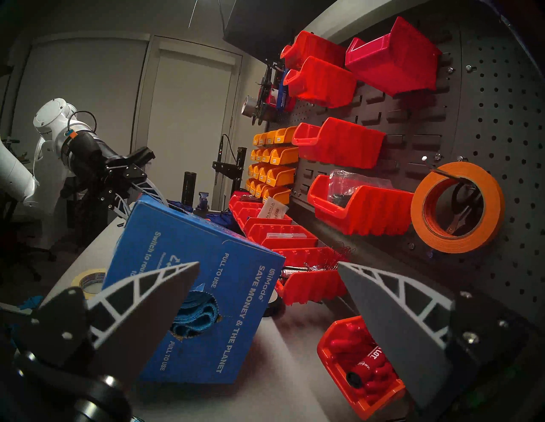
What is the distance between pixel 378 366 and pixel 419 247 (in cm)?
20.9

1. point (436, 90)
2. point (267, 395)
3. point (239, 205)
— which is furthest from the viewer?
point (239, 205)

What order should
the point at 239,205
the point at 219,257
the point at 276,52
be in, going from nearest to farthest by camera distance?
the point at 219,257, the point at 239,205, the point at 276,52

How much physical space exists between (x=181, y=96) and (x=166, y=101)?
0.18 meters

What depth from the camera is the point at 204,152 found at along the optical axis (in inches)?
98.27

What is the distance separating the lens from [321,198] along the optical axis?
0.33m

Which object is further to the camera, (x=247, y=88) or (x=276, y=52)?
(x=247, y=88)

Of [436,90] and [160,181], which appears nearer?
[436,90]

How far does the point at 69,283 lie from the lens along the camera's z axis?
37.4 centimetres

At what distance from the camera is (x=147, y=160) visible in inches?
12.30

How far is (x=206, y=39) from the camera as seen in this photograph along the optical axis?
213.2cm

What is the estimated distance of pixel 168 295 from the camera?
3.23 inches

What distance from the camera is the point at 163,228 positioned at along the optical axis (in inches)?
7.83

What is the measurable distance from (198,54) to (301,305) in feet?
8.96

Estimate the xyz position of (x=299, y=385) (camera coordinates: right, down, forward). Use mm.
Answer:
(48, 281, 291)

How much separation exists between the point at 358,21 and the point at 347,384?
3.305 ft

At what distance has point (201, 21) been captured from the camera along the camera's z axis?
204.8 centimetres

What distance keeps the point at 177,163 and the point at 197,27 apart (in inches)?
63.99

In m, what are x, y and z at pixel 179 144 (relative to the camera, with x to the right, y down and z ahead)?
(-1.057, -0.764, 2.376)

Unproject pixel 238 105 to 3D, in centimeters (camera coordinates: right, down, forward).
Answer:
(-36.5, -126.0, 244.2)

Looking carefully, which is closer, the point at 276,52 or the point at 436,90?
the point at 436,90

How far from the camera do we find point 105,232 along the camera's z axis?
2.113 feet

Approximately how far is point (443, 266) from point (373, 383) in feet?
0.67
